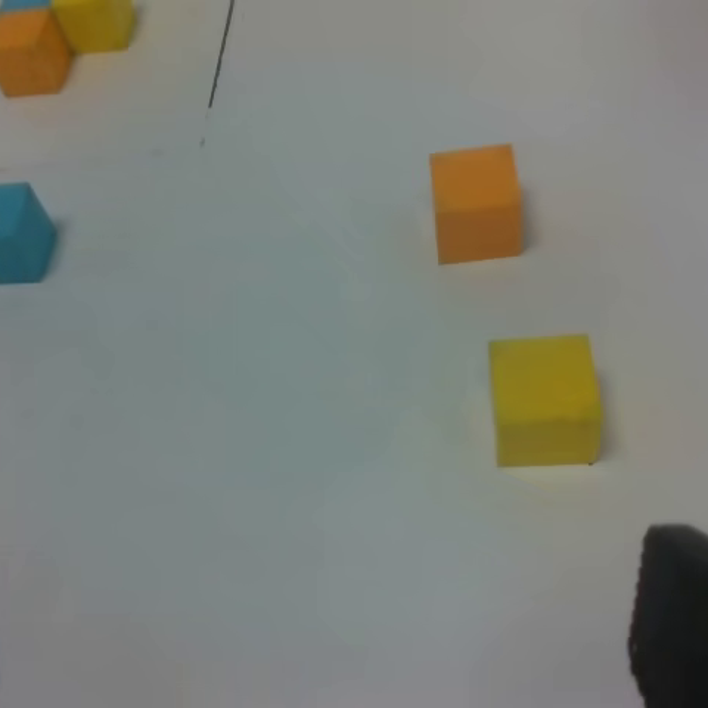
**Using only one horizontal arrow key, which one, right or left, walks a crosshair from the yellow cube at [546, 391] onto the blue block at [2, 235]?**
left

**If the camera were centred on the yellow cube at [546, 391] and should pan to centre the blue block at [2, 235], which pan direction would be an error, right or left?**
right

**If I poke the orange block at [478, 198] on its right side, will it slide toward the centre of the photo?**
yes

